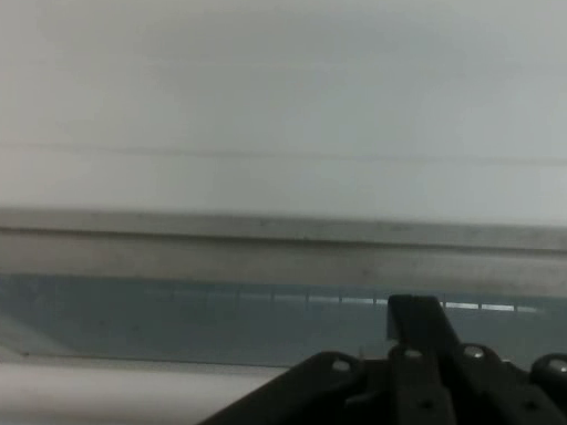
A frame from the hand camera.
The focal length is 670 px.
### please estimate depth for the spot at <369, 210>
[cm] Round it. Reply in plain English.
In camera coordinates, the spot at <369, 210> has a depth of 21 cm.

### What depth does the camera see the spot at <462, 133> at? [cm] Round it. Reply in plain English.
In camera coordinates, the spot at <462, 133> has a depth of 21 cm.

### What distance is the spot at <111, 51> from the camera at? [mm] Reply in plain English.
The camera is separated from the spot at <111, 51> by 235 mm.

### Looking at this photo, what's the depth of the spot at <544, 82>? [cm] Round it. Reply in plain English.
From the lens, the spot at <544, 82> is about 22 cm away.

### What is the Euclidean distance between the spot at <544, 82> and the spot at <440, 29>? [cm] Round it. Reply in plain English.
The distance of the spot at <544, 82> from the spot at <440, 29> is about 4 cm.

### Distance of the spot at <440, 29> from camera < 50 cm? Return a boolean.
true

